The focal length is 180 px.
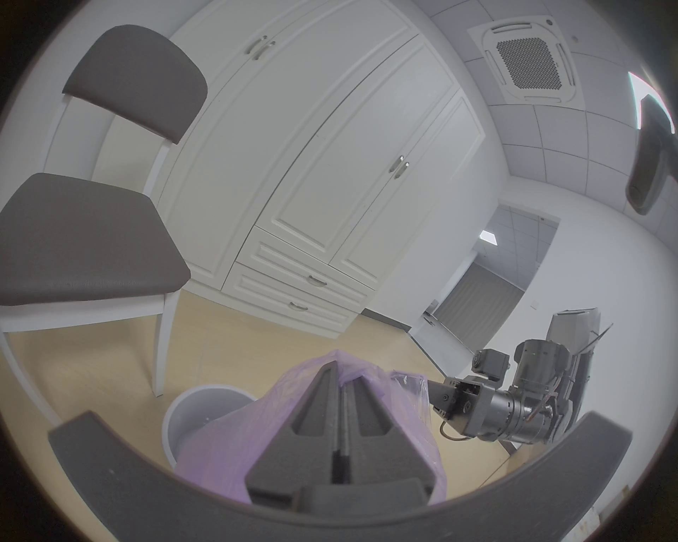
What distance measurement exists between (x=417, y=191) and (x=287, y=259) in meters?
0.773

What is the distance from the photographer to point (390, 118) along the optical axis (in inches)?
26.20

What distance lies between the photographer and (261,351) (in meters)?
0.750

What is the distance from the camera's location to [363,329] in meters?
1.695

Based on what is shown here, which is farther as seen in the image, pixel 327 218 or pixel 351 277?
pixel 351 277

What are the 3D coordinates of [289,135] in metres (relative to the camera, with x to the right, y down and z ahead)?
(-0.189, -0.519, 0.585)

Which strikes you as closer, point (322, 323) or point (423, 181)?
point (423, 181)

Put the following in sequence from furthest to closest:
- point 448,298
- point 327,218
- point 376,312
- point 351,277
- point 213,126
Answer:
point 448,298, point 376,312, point 351,277, point 327,218, point 213,126

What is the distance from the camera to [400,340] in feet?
6.742

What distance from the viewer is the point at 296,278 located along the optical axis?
0.885 metres

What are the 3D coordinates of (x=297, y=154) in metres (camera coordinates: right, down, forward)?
(-0.161, -0.459, 0.632)

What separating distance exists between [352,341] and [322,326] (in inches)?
14.99

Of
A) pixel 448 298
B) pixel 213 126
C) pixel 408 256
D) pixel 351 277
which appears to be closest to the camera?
pixel 213 126

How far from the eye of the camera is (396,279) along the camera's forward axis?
1940 mm

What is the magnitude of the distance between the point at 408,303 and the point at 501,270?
5309 mm

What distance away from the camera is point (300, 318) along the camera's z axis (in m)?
1.022

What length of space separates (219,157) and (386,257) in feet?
3.071

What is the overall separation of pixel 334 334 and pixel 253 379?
0.664 metres

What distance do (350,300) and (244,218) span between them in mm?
717

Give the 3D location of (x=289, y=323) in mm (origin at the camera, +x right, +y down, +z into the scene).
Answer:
(-286, 302, 1021)

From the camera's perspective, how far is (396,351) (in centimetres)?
169.3

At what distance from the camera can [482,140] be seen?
0.867m

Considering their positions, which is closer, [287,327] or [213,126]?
[213,126]
